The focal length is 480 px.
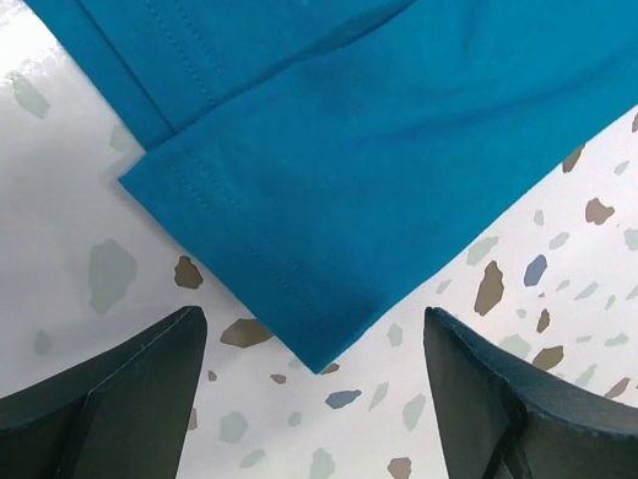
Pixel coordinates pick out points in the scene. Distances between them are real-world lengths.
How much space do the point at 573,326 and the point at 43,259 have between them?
0.24 metres

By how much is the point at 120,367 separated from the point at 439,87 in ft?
0.44

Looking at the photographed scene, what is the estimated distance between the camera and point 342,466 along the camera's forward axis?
220 mm

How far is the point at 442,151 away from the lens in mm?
176

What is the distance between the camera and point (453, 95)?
169mm

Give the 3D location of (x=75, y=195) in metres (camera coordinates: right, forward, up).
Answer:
(-0.070, 0.141, 0.013)

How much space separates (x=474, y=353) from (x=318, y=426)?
123mm

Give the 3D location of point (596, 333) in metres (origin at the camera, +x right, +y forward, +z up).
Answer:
(0.150, 0.250, -0.051)

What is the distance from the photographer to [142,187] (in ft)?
0.47

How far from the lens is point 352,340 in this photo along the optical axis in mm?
192

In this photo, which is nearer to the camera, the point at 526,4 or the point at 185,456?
the point at 526,4

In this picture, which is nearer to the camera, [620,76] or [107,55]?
[107,55]

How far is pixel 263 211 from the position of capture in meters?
0.16

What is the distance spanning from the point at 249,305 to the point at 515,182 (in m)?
0.12

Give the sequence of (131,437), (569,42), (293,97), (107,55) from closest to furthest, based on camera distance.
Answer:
1. (131,437)
2. (107,55)
3. (293,97)
4. (569,42)

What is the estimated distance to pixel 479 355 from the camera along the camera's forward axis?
101mm

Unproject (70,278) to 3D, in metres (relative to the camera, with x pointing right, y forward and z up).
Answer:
(-0.076, 0.149, -0.012)

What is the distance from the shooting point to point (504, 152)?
0.609 ft

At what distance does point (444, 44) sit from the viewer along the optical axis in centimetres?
16.0

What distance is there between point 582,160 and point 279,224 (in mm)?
136

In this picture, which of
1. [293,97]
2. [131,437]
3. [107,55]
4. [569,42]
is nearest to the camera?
[131,437]

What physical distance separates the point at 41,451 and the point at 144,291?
0.307ft

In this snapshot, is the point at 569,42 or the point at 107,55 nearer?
the point at 107,55
